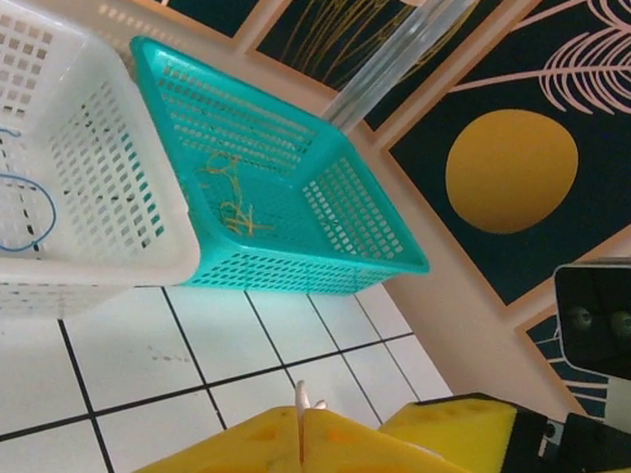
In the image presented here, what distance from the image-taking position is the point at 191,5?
57.1cm

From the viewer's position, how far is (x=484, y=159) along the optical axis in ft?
2.434

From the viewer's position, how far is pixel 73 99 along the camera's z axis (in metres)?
0.413

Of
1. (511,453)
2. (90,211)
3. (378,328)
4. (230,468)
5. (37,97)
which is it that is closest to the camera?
(230,468)

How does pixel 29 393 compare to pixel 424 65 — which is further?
pixel 424 65

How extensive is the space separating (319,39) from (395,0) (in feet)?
0.414

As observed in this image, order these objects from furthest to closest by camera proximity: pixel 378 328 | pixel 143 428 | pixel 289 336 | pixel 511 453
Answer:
pixel 378 328, pixel 289 336, pixel 143 428, pixel 511 453

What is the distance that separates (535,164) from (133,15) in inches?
21.52

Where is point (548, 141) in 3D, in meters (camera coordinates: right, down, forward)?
(0.316, -0.129, 0.694)

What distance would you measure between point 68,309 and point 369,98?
0.639 metres

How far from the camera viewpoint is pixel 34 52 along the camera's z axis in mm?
392

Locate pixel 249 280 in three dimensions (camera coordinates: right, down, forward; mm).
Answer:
(-64, 42, 471)

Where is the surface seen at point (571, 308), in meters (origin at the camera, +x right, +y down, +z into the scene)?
(0.098, 0.028, 0.194)

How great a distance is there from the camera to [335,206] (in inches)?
27.31

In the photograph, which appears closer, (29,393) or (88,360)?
(29,393)

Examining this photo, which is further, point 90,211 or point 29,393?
point 90,211

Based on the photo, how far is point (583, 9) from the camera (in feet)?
2.217

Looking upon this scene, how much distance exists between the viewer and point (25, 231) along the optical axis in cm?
36.2

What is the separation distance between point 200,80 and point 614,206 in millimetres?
530

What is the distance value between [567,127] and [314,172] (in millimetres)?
344

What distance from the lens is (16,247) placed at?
0.346 metres

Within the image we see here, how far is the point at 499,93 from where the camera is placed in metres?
0.735

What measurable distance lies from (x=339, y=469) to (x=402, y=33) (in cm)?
80.7
